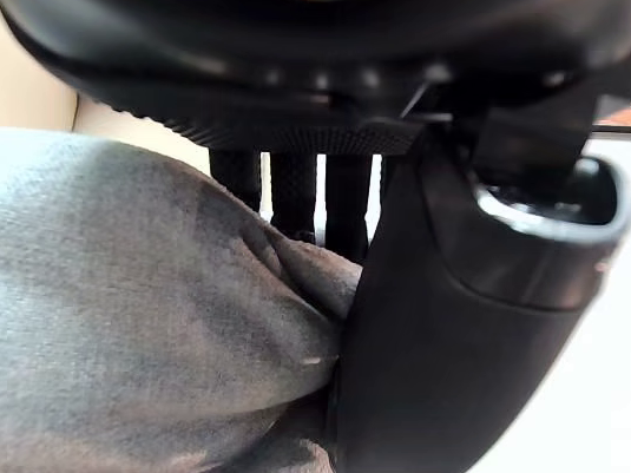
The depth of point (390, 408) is 64 millimetres.
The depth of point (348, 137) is 69 millimetres.
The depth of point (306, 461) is 79 millimetres.
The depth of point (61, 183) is 67 millimetres.
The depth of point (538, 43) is 44 millimetres.
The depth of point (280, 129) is 65 millimetres.
